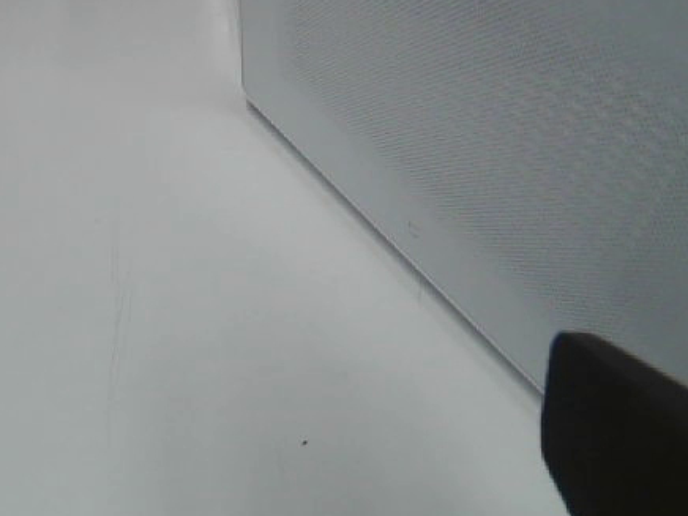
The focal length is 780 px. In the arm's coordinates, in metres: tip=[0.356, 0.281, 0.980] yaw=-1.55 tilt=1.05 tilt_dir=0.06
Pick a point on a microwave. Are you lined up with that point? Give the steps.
Microwave: pixel (504, 52)
Spot straight below the gripper: below the image
Offset right in the image ≈ 0.098 m
Offset up in the image ≈ 0.188 m
Image right, in the arm's axes = (cos(yaw), sin(yaw)) = (cos(-1.55), sin(-1.55)) = (0.021, -1.000)
Image up, in the arm's axes = (-sin(yaw), cos(yaw)) = (1.000, 0.021)
Move = offset right * image right + offset up * image up = 0.098 * (0.021, -1.000) + 0.188 * (1.000, 0.021) = (0.190, -0.094) m
Goal = tip + move = (0.356, 0.281) + (0.190, -0.094) = (0.546, 0.187) m
Length of the move = sqrt(0.190^2 + (-0.094)^2) = 0.212 m
Lined up (within 0.02 m)? 0.212 >= 0.02, so no
